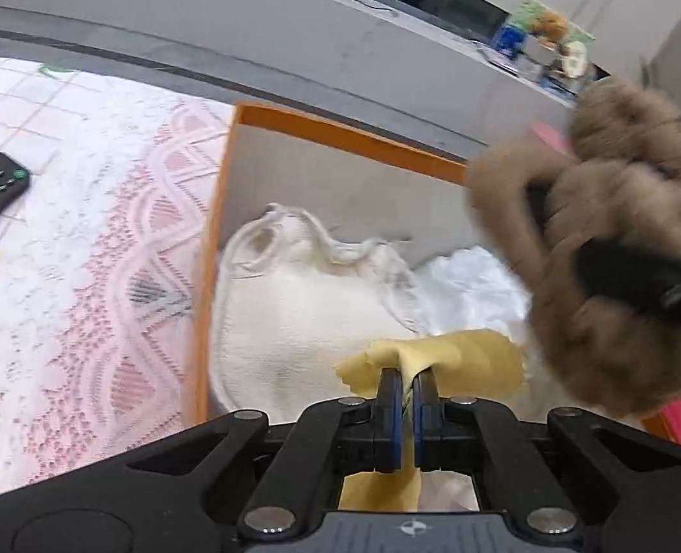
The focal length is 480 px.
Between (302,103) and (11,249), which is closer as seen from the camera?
(11,249)

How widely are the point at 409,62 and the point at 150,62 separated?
85.7 cm

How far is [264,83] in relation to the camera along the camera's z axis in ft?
4.71

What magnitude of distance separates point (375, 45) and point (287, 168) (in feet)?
4.54

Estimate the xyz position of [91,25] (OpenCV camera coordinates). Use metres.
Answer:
(-0.885, -0.836, 1.326)

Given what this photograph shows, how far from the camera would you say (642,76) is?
1753mm

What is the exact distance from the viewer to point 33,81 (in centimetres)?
38.4

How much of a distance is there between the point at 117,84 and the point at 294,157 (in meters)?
0.28

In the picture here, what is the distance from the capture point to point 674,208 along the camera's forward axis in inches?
4.77

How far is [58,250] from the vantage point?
0.926 feet

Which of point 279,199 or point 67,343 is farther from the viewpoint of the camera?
point 279,199

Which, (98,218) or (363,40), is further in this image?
(363,40)

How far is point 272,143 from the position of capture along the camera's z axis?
28.3cm

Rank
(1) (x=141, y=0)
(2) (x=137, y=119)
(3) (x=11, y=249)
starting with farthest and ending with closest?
(1) (x=141, y=0), (2) (x=137, y=119), (3) (x=11, y=249)

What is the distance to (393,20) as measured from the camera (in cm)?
144.8

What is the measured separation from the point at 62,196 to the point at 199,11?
1.35 metres

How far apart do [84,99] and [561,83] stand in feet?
6.02

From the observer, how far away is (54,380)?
22.6 centimetres

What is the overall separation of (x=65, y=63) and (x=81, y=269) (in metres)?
1.22

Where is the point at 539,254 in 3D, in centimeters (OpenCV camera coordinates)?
(6.5, -0.7, 15.0)

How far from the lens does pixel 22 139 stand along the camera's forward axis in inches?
12.95

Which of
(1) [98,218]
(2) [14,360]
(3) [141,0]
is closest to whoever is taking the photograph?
(2) [14,360]

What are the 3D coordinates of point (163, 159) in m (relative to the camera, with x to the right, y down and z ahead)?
(-0.153, -0.098, 0.382)
